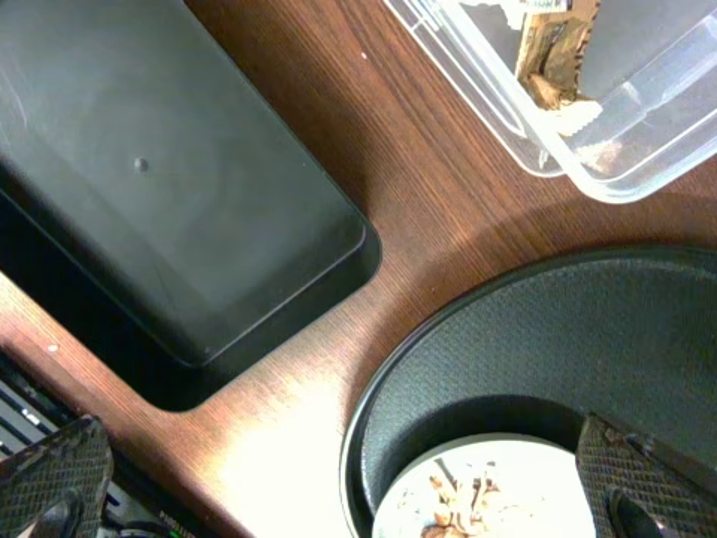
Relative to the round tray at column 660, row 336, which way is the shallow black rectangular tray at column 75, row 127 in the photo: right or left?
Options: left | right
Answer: left
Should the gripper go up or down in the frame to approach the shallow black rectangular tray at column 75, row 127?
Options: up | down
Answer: up
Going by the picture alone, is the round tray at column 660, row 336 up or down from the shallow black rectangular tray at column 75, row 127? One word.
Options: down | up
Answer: down
